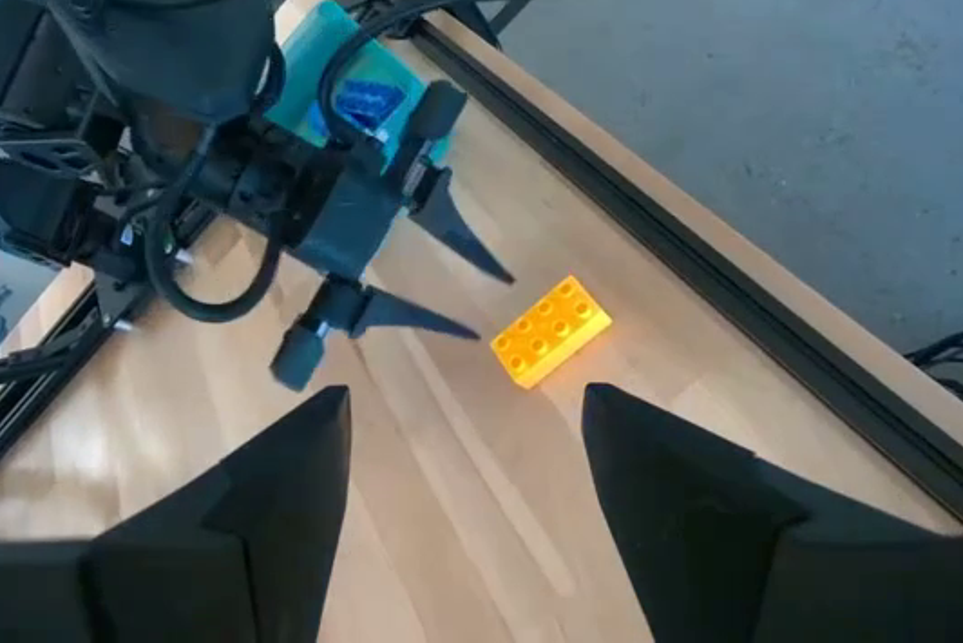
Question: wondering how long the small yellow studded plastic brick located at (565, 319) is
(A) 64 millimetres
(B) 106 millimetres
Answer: A

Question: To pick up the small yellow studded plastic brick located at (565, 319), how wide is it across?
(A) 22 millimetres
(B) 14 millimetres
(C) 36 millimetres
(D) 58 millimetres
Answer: C

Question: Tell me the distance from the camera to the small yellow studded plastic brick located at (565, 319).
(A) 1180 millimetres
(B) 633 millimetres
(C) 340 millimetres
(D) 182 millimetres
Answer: C

